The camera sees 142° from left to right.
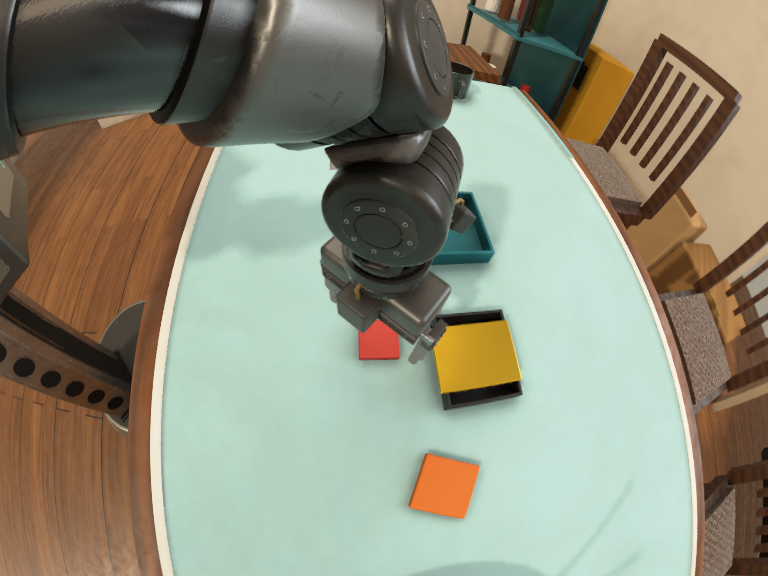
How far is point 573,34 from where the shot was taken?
1101mm

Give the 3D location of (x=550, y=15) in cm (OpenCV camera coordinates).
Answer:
(104.3, -170.6, 120.6)

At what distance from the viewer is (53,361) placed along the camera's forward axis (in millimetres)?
400

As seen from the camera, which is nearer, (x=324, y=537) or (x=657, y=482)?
(x=324, y=537)

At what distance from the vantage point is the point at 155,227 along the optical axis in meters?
1.359

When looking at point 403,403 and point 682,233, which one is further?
point 682,233

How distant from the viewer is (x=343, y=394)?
15.09 inches

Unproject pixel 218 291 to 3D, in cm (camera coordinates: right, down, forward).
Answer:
(-25.7, 0.5, 43.6)

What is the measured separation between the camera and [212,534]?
268 mm

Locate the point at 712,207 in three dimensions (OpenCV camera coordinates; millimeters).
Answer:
(2091, -512, 1126)

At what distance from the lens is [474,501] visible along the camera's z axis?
1.062 ft

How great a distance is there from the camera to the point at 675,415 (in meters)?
0.380

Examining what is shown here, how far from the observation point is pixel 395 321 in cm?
26.2

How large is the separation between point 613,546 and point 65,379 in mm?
1171

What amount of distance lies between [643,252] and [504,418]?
156.6 cm

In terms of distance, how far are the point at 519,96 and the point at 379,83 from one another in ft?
3.618

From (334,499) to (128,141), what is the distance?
9.610ft

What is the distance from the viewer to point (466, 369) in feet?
1.252

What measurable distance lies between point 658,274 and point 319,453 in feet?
5.815

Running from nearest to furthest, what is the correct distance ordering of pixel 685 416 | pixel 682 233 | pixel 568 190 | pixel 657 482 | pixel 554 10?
1. pixel 657 482
2. pixel 685 416
3. pixel 568 190
4. pixel 682 233
5. pixel 554 10

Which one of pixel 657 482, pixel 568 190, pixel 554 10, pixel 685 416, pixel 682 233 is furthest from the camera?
pixel 554 10

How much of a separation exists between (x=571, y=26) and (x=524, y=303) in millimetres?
1841

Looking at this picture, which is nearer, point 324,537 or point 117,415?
point 324,537
